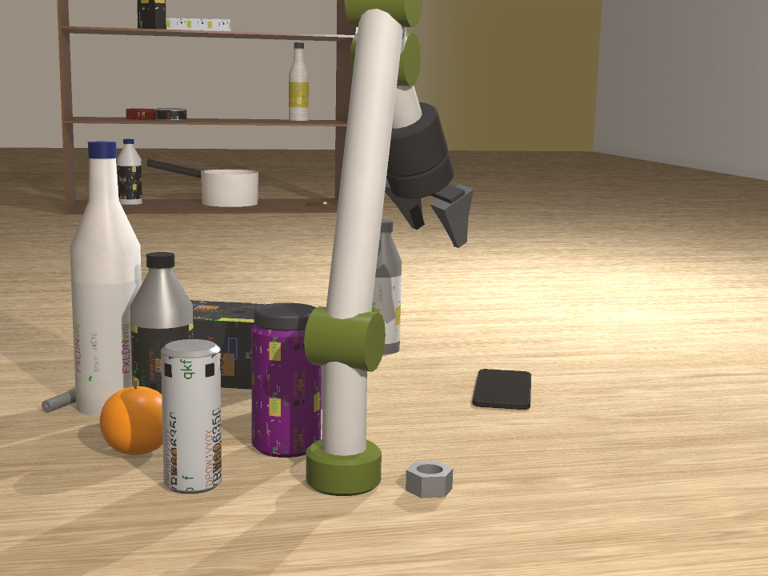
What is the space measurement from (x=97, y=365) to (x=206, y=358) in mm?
272

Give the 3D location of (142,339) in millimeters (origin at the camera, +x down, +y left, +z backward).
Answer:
(55, 258, -1095)

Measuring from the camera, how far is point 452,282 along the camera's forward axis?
1.95 m

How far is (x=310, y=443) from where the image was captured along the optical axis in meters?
1.03

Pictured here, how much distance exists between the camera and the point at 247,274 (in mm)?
1991

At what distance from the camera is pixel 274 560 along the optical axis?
31.85 inches

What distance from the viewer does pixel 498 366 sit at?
54.27 inches

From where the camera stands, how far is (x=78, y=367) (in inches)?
45.10

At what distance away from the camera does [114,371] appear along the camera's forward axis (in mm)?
1137

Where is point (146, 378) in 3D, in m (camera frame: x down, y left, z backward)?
(0.098, 0.256, -1.102)

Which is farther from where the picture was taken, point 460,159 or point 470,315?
point 460,159

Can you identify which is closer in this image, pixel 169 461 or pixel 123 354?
pixel 169 461

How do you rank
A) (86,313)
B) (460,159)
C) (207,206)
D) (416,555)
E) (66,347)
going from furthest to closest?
(460,159), (207,206), (66,347), (86,313), (416,555)

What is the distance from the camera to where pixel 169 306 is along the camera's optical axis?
109.0 centimetres

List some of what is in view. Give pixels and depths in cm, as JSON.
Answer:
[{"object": "battery", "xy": [59, 401], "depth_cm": 116.0}, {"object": "can", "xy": [191, 415], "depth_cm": 91.6}]

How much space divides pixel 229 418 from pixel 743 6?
3.99m

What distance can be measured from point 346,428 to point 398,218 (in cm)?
195.1

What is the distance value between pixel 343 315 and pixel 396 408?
0.984ft
